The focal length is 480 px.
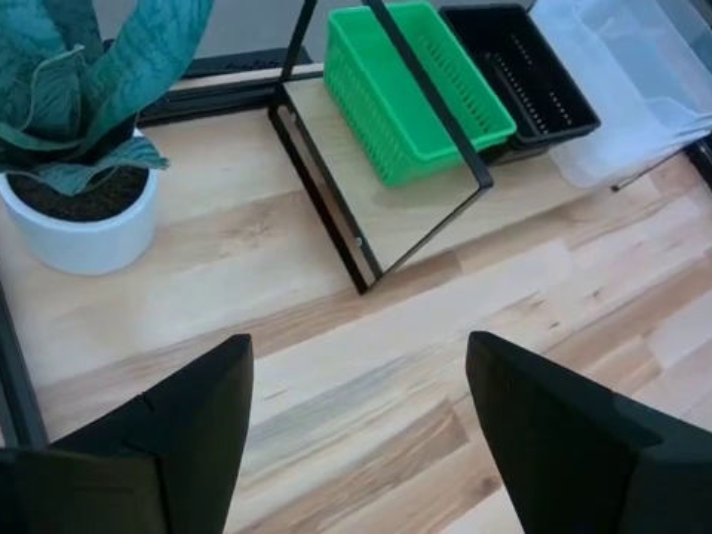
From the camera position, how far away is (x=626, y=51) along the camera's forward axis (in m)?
0.572

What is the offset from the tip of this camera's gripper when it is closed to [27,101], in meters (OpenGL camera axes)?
(-0.179, 0.110, -0.136)

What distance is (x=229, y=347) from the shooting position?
95 millimetres

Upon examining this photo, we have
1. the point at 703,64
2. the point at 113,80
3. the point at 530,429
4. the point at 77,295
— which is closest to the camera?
the point at 530,429

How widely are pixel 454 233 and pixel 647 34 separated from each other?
34.1 centimetres

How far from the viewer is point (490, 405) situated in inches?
3.77

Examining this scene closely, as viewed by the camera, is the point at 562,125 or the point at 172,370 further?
the point at 562,125

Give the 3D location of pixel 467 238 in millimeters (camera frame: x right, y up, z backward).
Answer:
(101, 26, -448)

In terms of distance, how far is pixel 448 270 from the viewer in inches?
18.90

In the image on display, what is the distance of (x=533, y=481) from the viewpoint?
0.082 m

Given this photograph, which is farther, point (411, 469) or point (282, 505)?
point (411, 469)

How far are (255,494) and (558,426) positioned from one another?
1.017 feet

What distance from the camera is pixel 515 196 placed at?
1.614ft

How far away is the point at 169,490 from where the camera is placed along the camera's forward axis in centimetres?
6.0

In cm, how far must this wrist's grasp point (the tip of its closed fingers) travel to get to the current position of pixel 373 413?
29.8

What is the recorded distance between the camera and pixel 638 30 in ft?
1.832

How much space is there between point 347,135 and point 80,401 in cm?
30.3

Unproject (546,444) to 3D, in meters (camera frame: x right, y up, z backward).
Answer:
(0.030, -0.028, -0.077)

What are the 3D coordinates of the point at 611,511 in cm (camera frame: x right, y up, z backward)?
(3.3, -3.1, -6.4)

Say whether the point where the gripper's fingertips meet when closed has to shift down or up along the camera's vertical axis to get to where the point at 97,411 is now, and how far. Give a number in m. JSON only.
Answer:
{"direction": "down", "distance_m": 0.079}

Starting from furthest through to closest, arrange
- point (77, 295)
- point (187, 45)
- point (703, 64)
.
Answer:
point (703, 64) > point (77, 295) > point (187, 45)

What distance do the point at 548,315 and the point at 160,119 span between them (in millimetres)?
423

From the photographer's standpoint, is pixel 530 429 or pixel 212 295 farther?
pixel 212 295

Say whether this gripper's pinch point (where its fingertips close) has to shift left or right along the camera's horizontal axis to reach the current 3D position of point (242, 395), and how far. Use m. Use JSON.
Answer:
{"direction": "left", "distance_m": 0.023}

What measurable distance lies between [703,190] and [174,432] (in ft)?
2.787

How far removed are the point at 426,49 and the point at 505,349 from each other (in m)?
0.411

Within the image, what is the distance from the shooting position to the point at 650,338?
55.5 cm
